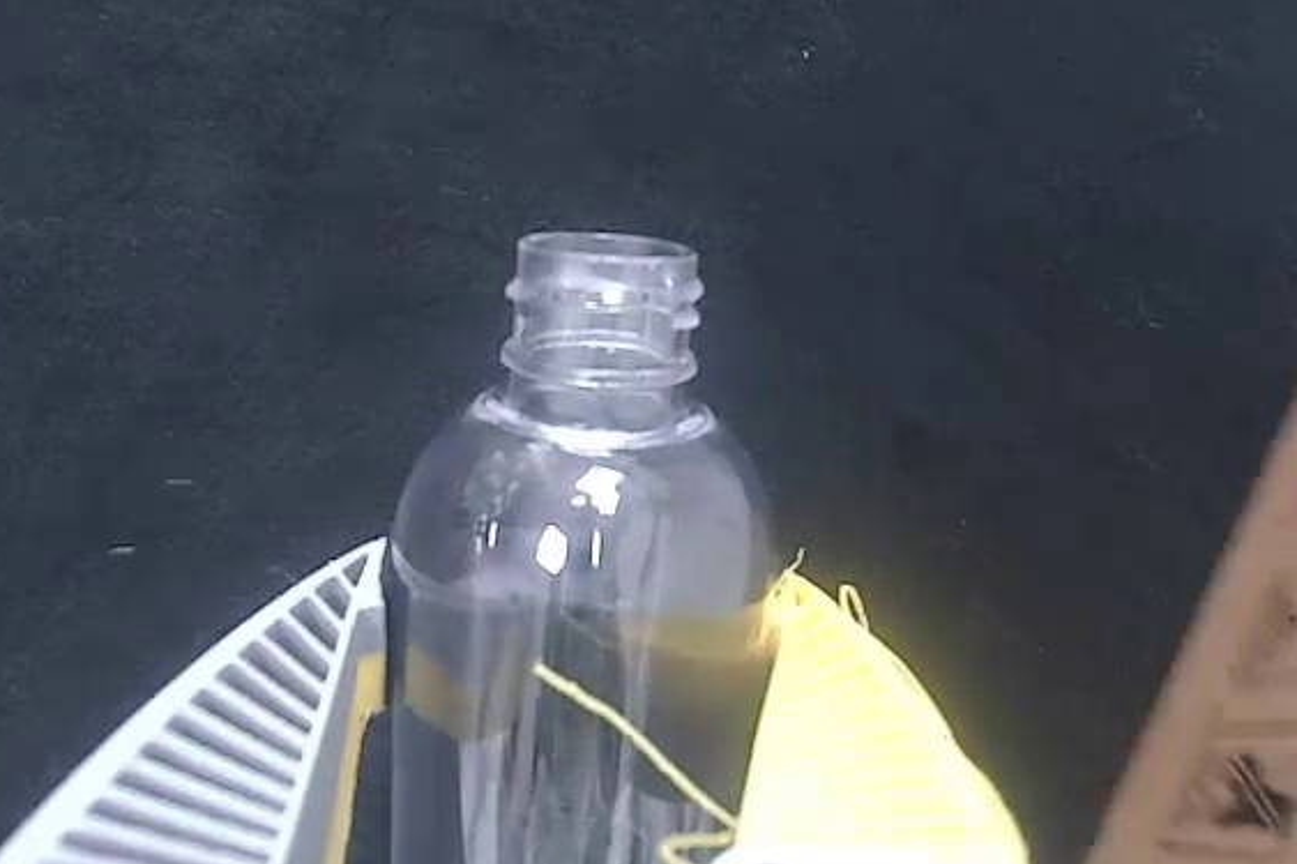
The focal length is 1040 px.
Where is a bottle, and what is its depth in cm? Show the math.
Location: (583, 531)
Opposite edges: (388, 612), (761, 612)
Size in pixels = 761 − 388 = 373 px
Physical size ≈ 4.1 cm
Depth = focal length × physical size ÷ size in pixels = 1040 × 4.1 ÷ 373 = 11.4 cm
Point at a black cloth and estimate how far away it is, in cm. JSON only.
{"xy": [187, 162], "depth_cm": 17.9}
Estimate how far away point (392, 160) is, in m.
0.19
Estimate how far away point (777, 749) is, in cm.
9.7
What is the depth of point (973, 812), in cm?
8.9
